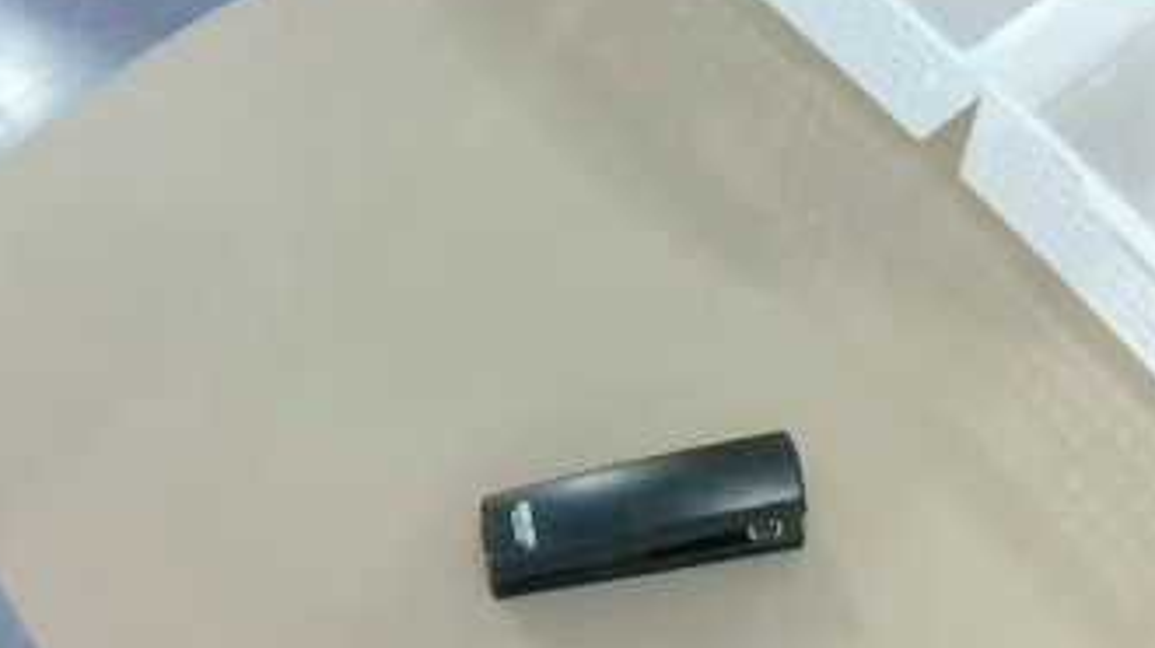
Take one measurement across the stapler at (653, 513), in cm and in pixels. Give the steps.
Physical span ≈ 11.2 cm
Endpoints: (484, 542), (802, 488)
Span in the image = √((802 - 484)² + (542 - 488)²) = 323 px
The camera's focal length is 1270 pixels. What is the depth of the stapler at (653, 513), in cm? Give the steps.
Depth = focal length × physical span / span in the image = 1270 × 11.2 / 323 = 44.0 cm
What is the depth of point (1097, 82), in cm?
55.1
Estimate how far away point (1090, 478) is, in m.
0.48
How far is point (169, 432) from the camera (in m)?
0.50
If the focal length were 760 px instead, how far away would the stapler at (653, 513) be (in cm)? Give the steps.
Depth = focal length × physical span / span in the image = 760 × 11.2 / 323 = 26.4 cm
